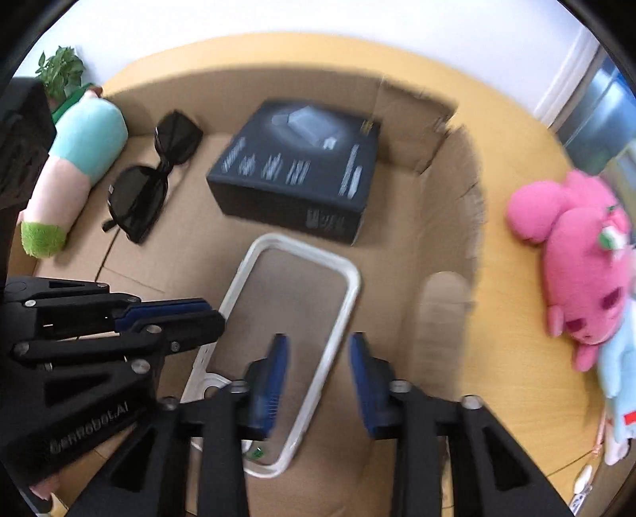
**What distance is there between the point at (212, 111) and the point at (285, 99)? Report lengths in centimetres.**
7.5 centimeters

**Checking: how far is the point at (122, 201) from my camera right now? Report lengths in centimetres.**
14.0 centimeters

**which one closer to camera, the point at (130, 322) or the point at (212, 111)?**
The point at (130, 322)

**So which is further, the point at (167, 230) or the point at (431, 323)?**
The point at (167, 230)

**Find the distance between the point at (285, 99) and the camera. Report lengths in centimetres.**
15.9 centimeters

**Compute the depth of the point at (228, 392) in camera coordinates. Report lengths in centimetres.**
7.5 centimeters

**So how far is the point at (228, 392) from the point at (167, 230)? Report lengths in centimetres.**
15.5 centimeters

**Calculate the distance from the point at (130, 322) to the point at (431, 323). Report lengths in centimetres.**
13.6 centimeters

